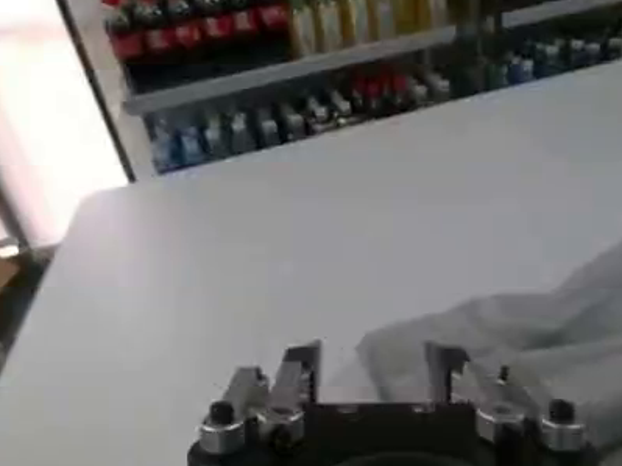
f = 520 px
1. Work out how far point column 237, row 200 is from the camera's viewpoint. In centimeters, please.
52.3
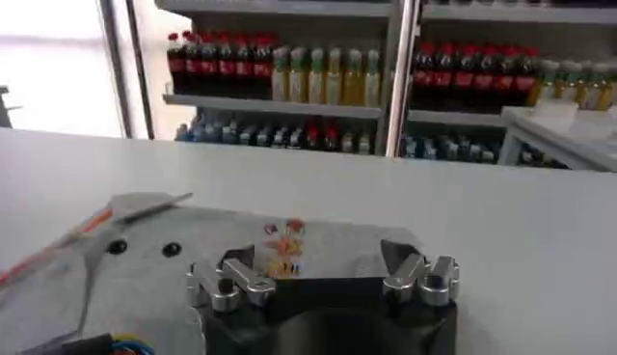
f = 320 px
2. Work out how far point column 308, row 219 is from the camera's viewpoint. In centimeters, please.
33.0
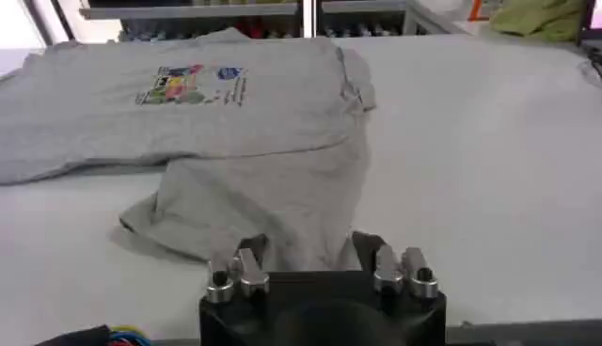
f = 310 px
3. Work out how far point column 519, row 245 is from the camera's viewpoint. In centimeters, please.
23.5
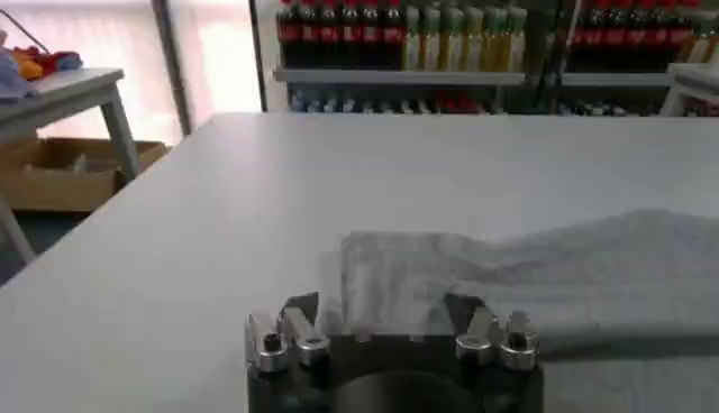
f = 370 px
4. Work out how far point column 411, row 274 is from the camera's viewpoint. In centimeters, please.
25.8
